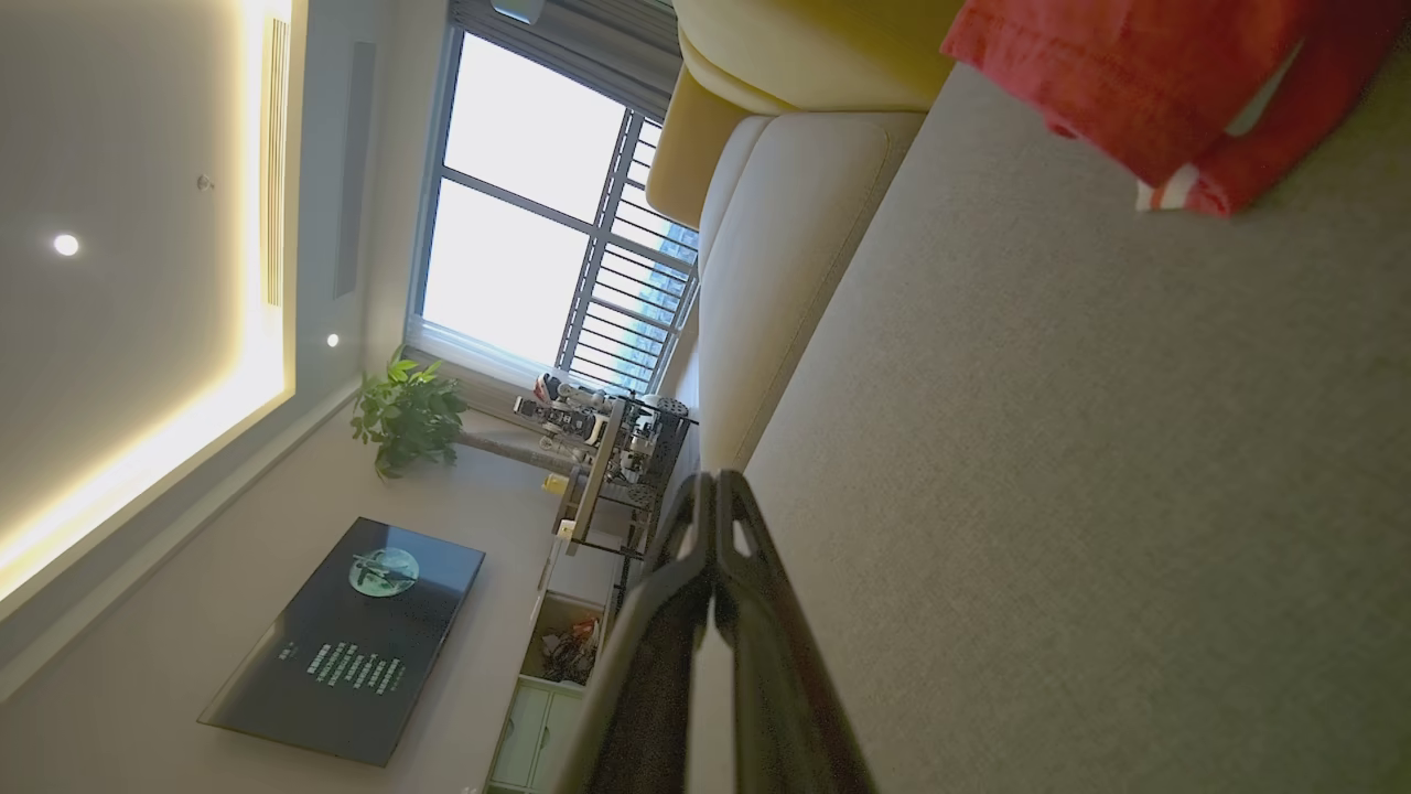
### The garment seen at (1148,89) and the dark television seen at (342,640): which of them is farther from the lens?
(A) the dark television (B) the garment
(A) the dark television

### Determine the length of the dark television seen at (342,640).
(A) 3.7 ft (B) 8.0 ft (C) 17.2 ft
(A) 3.7 ft

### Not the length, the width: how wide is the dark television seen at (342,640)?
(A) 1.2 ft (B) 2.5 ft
(B) 2.5 ft

